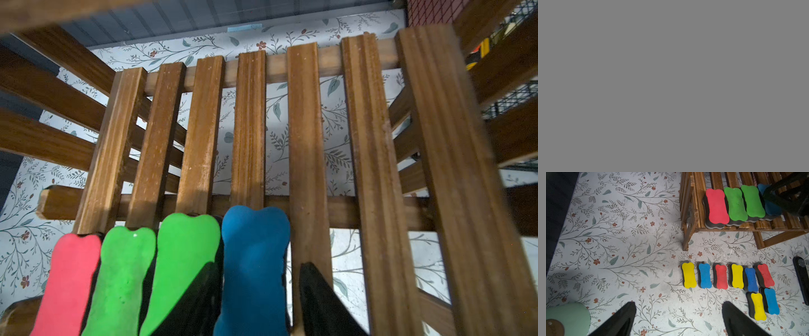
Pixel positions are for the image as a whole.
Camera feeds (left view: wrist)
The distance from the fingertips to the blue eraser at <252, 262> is 0.6 cm.
